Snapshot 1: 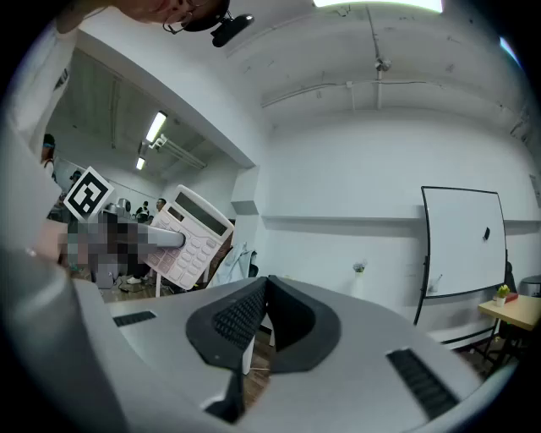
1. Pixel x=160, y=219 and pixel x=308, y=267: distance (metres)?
1.39 m
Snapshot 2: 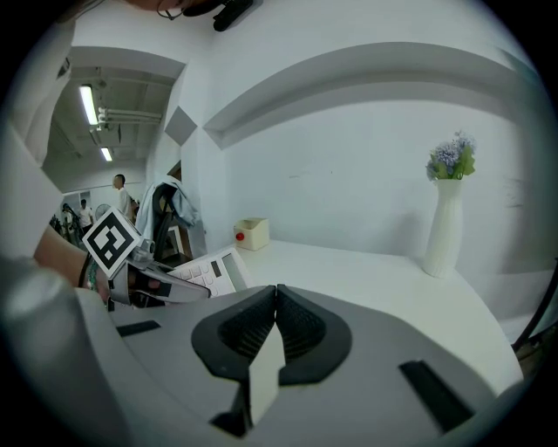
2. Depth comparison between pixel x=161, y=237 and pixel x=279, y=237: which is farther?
Pixel x=279, y=237
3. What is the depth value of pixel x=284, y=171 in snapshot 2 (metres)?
0.62 m
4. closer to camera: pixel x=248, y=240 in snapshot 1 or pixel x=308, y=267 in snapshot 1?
Pixel x=308, y=267 in snapshot 1
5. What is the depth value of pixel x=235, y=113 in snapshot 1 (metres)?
1.32 m
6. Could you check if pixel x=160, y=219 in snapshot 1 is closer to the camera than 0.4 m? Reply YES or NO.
YES
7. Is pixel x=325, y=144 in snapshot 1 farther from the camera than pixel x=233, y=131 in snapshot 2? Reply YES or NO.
YES
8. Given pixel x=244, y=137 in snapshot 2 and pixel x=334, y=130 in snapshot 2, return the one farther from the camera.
Pixel x=244, y=137 in snapshot 2
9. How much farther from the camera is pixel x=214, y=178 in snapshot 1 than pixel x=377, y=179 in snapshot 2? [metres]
2.20 m
